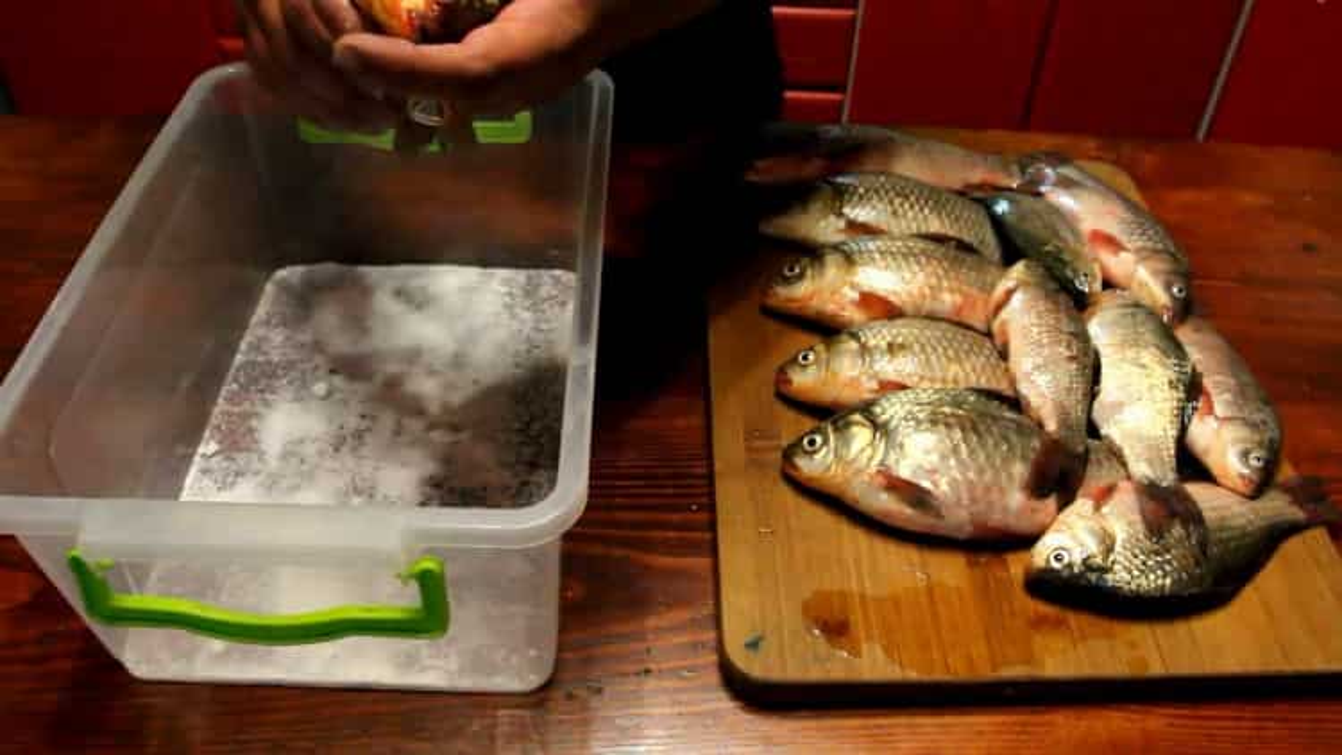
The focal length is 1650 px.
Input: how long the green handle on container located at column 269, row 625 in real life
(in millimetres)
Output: 165 millimetres
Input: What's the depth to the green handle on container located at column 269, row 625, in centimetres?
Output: 75.2 centimetres
